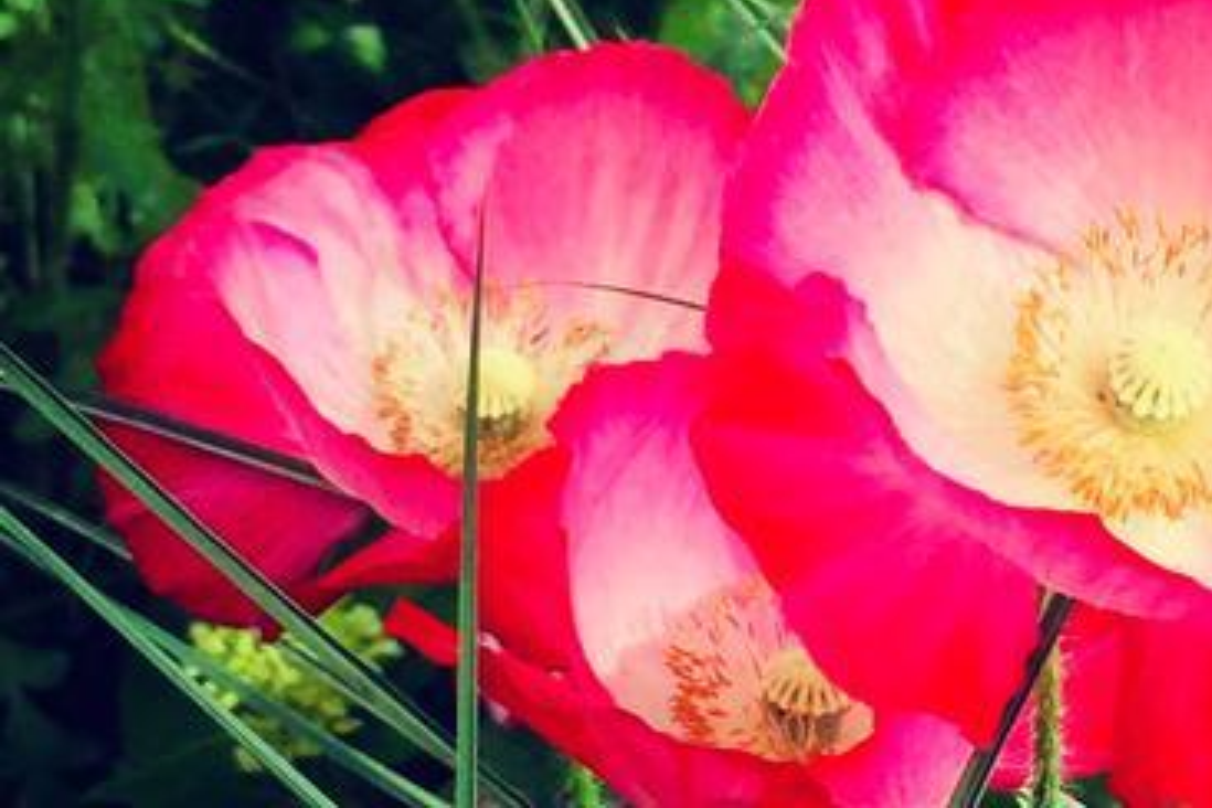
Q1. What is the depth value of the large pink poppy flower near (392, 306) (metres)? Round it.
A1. 0.44 metres.

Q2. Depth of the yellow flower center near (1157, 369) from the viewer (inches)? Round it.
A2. 16 inches.

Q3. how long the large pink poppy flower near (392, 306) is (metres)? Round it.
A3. 0.07 metres.

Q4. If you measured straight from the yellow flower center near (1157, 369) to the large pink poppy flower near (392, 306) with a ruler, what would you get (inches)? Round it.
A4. 3 inches.

